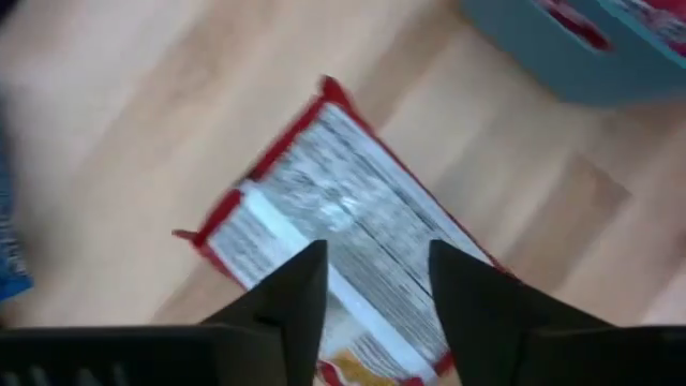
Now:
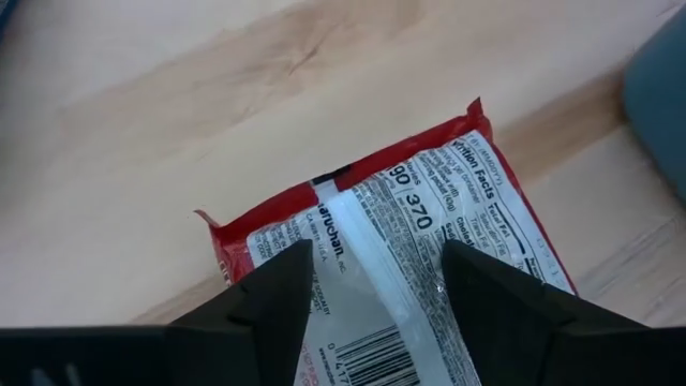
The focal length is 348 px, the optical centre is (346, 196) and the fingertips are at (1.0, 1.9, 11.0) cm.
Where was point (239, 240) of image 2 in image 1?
[205, 244]
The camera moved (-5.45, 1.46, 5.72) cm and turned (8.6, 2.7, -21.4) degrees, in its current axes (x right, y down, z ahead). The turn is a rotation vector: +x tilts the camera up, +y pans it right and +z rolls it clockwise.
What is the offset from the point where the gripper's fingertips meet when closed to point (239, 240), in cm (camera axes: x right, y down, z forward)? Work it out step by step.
In image 1: (205, 244)
Lens distortion: small
Corrected for the turn = (205, 244) rotated by (-8.6, -2.7, 21.4) degrees = (165, 238)
Shift in x = 165 - 239 = -74 px
Pixels from centre = 165 - 346 = -181 px
Depth = (focal length * move right - pixels from centre * move ahead) / shift = (348 * (-5.45) - (-181) * 5.72) / (-74) = (-1896.6 - (-1035.32)) / (-74) = -861.28 / (-74) = 11.6 cm
Right of the camera = (x - centre x) * depth / focal length = (239 - 346) * 11.6 / 348 = -3.6 cm
Down from the camera = (y - centre y) * depth / focal length = (240 - 196) * 11.6 / 348 = 1.5 cm
Offset = (right, down, depth) - fingertips = (-3.6, 1.5, 11.6) - (1.0, 1.9, 11.0) = (-4.6, -0.4, 0.6) cm
Would closing now pinch that exact spot? maybe
